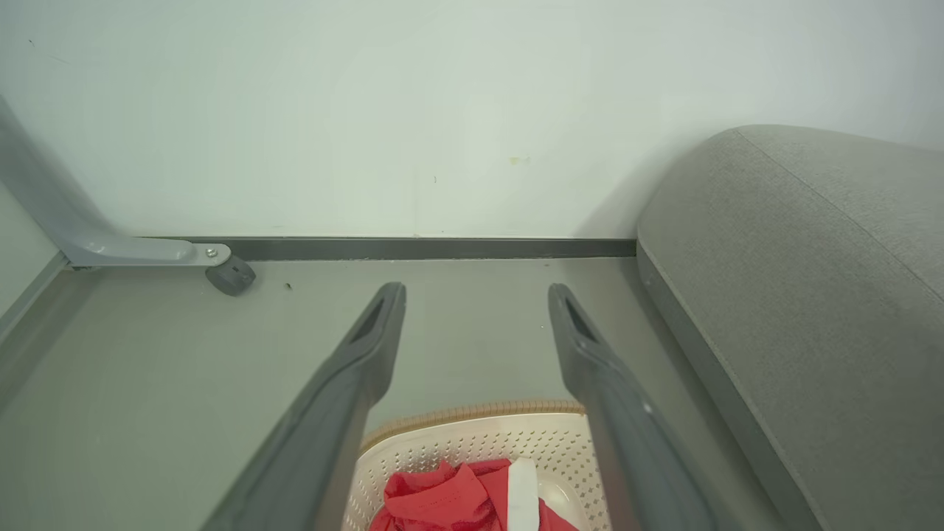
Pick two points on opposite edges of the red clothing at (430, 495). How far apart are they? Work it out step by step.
Physical size ≈ 12.1 cm
Opposite edges: (384, 495), (507, 495)
Size in the image = 507 − 384 = 123 px
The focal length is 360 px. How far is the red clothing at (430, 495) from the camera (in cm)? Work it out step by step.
Distance = focal length × physical size ÷ size in the image = 360 × 12.1 ÷ 123 = 35.4 cm
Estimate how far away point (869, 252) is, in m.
0.330
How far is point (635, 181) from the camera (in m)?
0.611
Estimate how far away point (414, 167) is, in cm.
51.9
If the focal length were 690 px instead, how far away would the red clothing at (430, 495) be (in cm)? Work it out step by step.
Distance = focal length × physical size ÷ size in the image = 690 × 12.1 ÷ 123 = 67.9 cm
